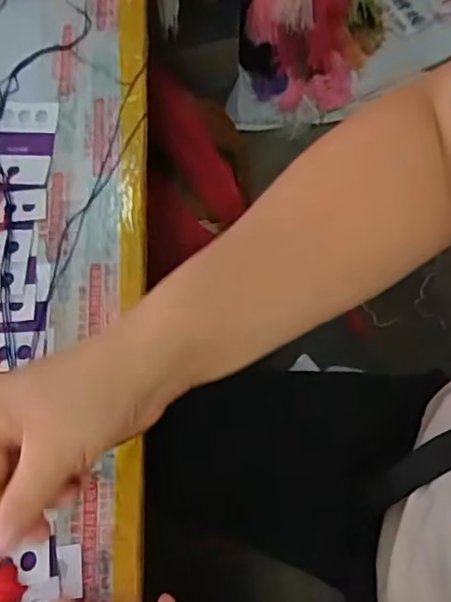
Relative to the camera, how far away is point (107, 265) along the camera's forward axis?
432 mm

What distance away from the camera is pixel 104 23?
560 millimetres

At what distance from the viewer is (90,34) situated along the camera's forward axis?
1.781ft

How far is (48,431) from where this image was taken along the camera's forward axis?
268 mm

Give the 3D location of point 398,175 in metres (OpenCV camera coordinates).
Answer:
(0.092, -0.062, 0.326)

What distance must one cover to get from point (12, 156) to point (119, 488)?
0.277 m

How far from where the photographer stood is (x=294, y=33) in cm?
130.3

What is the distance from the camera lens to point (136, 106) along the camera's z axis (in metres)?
0.505

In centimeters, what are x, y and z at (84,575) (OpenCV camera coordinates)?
(-8.4, 16.6, 32.8)

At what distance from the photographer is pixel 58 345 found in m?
0.398

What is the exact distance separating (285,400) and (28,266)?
0.248m

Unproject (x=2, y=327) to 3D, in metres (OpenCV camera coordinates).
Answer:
(-0.154, 0.023, 0.403)

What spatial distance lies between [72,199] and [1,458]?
233 mm

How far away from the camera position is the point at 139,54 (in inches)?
21.03

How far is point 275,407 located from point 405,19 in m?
1.208

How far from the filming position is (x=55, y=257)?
43.5 cm
